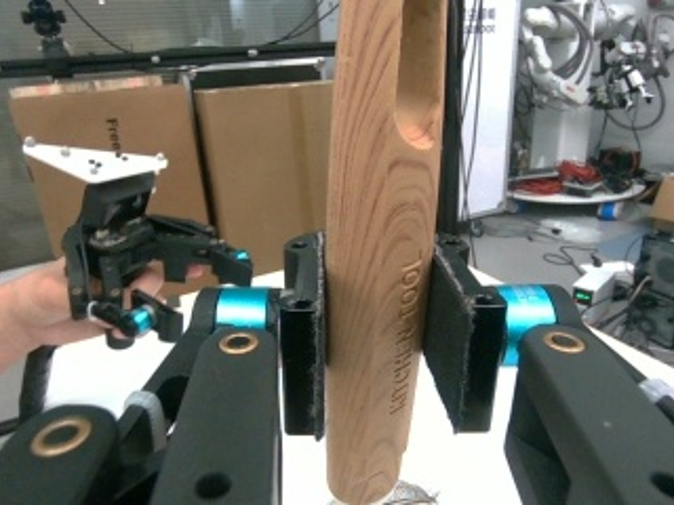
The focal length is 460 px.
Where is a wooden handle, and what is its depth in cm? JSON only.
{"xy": [390, 43], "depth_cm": 7.6}
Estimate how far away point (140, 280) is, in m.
0.36
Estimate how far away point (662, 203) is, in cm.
235.9
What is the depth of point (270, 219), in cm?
209.9
